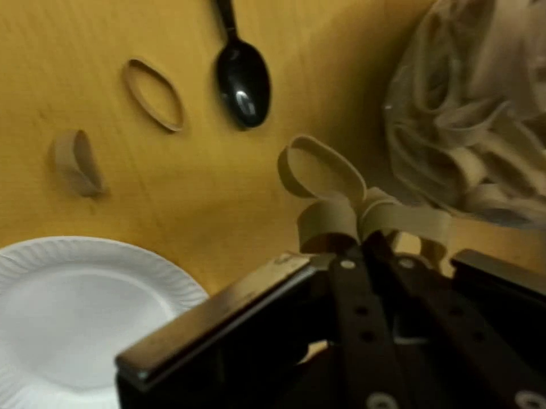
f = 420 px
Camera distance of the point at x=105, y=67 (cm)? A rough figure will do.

From where the picture was taken, the point at x=105, y=67 is about 28 centimetres away.

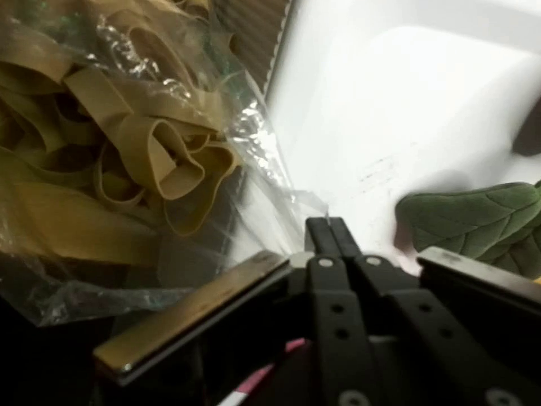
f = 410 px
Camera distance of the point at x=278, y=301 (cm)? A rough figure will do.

From where the picture was taken, the point at x=278, y=301 is about 12 centimetres away.

